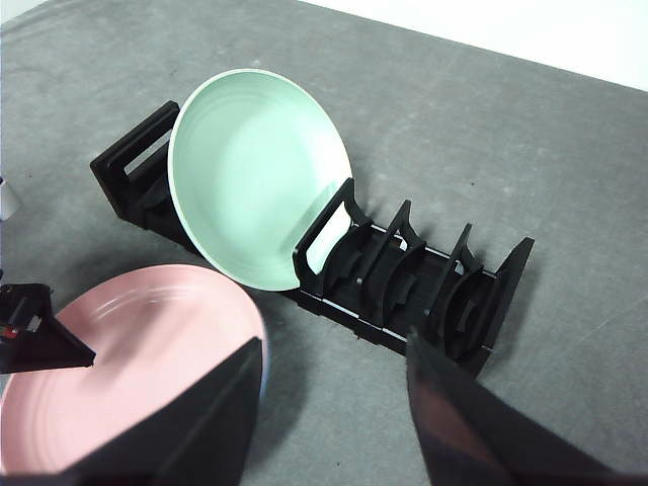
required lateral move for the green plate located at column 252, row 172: left
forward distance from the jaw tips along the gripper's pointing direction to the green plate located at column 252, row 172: 32.2 cm
